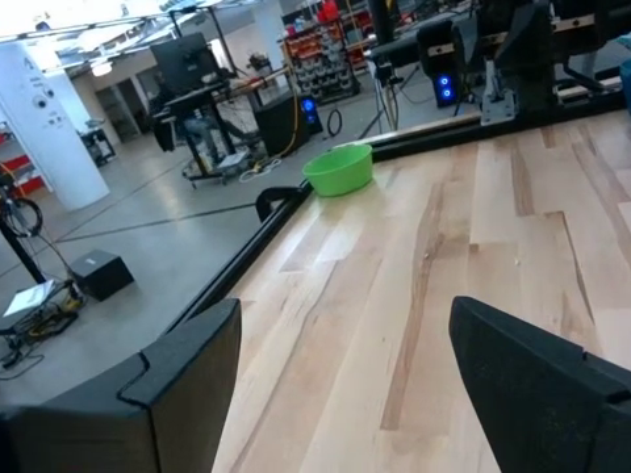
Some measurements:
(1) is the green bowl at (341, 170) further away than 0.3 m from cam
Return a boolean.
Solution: True
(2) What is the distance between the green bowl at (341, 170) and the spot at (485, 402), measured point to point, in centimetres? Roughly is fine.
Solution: 61 cm.
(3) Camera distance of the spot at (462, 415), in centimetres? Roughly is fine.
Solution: 27 cm.
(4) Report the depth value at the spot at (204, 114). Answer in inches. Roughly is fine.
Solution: 172 in.
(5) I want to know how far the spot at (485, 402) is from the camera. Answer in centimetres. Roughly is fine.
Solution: 9 cm.
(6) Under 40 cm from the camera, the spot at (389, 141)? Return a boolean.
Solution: False
